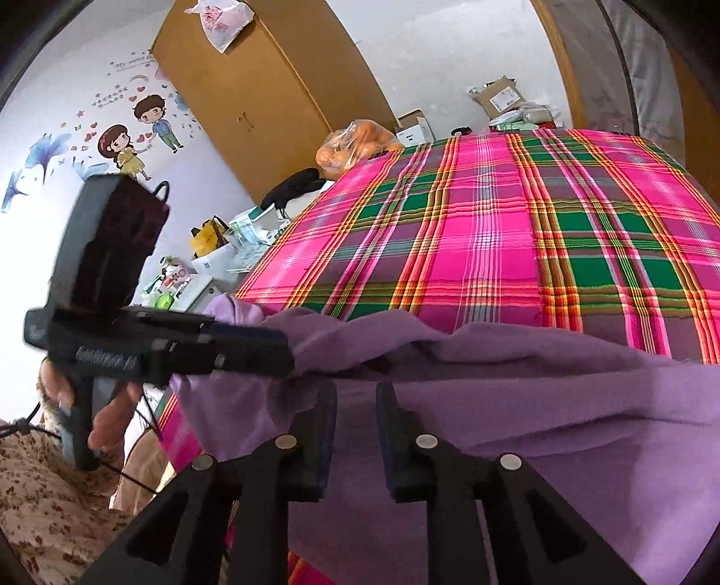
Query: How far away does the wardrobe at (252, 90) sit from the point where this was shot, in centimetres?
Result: 84.9
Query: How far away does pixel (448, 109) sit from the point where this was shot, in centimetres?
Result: 106.3
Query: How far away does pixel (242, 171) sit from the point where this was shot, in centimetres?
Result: 136.1
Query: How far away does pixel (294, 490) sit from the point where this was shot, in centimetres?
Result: 6.3
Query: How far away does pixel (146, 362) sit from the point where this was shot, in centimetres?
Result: 8.6
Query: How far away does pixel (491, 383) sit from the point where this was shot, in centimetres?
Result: 12.4
